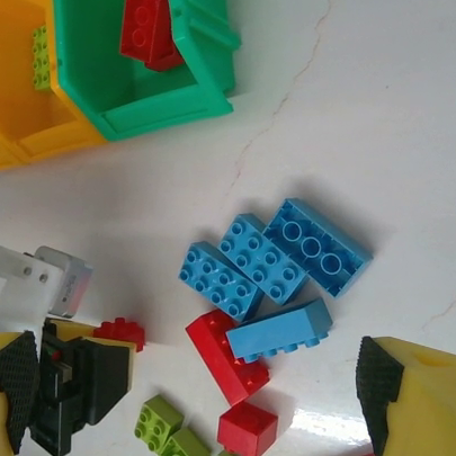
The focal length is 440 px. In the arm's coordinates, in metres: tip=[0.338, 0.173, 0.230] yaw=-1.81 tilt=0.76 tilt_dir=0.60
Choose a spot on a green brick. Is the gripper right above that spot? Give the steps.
Green brick: at (160, 419)
Going straight down, the gripper lands at: (402, 256)
Error right in the image ≈ -0.179 m
Error up in the image ≈ -0.144 m
Image right, in the arm's axes = (cos(yaw), sin(yaw)) = (cos(-1.81), sin(-1.81)) = (-0.237, -0.972)
Image up, in the arm's axes = (-sin(yaw), cos(yaw)) = (0.972, -0.237)
Move = error right · image right + error up · image up = -0.179 · (-0.237, -0.972) + (-0.144) · (0.972, -0.237) = (-0.098, 0.208) m
Goal = tip + move = (0.338, 0.173) + (-0.098, 0.208) = (0.240, 0.381) m
Distance to move = √((-0.098)² + 0.208²) = 0.230 m
Lined up (within 0.02 m)? 0.230 ≥ 0.02, so no
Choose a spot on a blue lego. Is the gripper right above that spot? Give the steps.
Blue lego: at (252, 252)
Going straight down, the gripper lands at: (402, 256)
Error right in the image ≈ -0.093 m
Error up in the image ≈ -0.002 m
Image right, in the arm's axes = (cos(yaw), sin(yaw)) = (cos(-1.81), sin(-1.81)) = (-0.237, -0.972)
Image up, in the arm's axes = (-sin(yaw), cos(yaw)) = (0.972, -0.237)
Move = error right · image right + error up · image up = -0.093 · (-0.237, -0.972) + (-0.002) · (0.972, -0.237) = (0.020, 0.091) m
Goal = tip + move = (0.338, 0.173) + (0.020, 0.091) = (0.358, 0.264) m
Distance to move = √(0.020² + 0.091²) = 0.093 m
Lined up (within 0.02 m)? 0.093 ≥ 0.02, so no
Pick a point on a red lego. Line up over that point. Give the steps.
Red lego: at (237, 377)
Going straight down, the gripper lands at: (402, 256)
Error right in the image ≈ -0.099 m
Error up in the image ≈ -0.088 m
Image right, in the arm's axes = (cos(yaw), sin(yaw)) = (cos(-1.81), sin(-1.81)) = (-0.237, -0.972)
Image up, in the arm's axes = (-sin(yaw), cos(yaw)) = (0.972, -0.237)
Move = error right · image right + error up · image up = -0.099 · (-0.237, -0.972) + (-0.088) · (0.972, -0.237) = (-0.062, 0.117) m
Goal = tip + move = (0.338, 0.173) + (-0.062, 0.117) = (0.276, 0.290) m
Distance to move = √((-0.062)² + 0.117²) = 0.132 m
Already lined up (within 0.02 m)? 0.132 ≥ 0.02, so no
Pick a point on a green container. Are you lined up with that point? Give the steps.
Green container: at (122, 107)
Going straight down, the gripper lands at: (402, 256)
Error right in the image ≈ -0.193 m
Error up in the image ≈ 0.106 m
Image right, in the arm's axes = (cos(yaw), sin(yaw)) = (cos(-1.81), sin(-1.81)) = (-0.237, -0.972)
Image up, in the arm's axes = (-sin(yaw), cos(yaw)) = (0.972, -0.237)
Move = error right · image right + error up · image up = -0.193 · (-0.237, -0.972) + 0.106 · (0.972, -0.237) = (0.149, 0.162) m
Goal = tip + move = (0.338, 0.173) + (0.149, 0.162) = (0.487, 0.335) m
Distance to move = √(0.149² + 0.162²) = 0.220 m
Lined up (within 0.02 m)? 0.220 ≥ 0.02, so no
